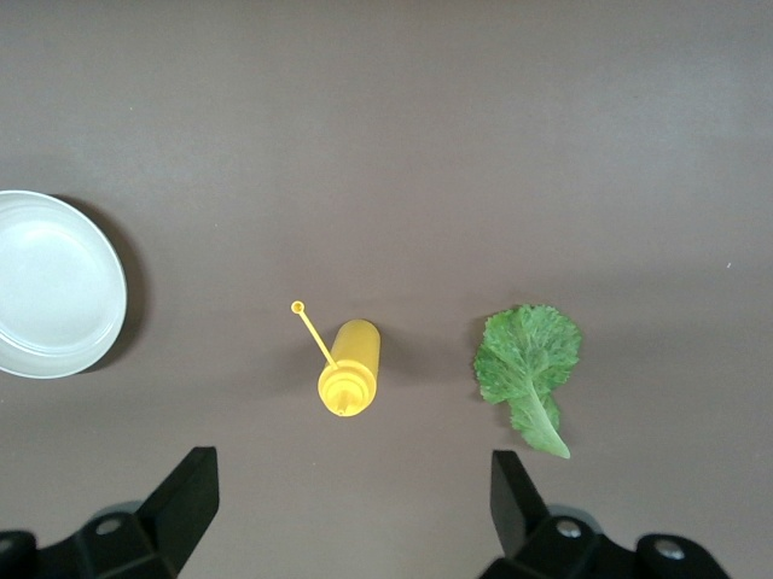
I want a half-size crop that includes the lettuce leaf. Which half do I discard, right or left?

left

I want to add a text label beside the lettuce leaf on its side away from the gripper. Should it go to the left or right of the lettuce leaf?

right

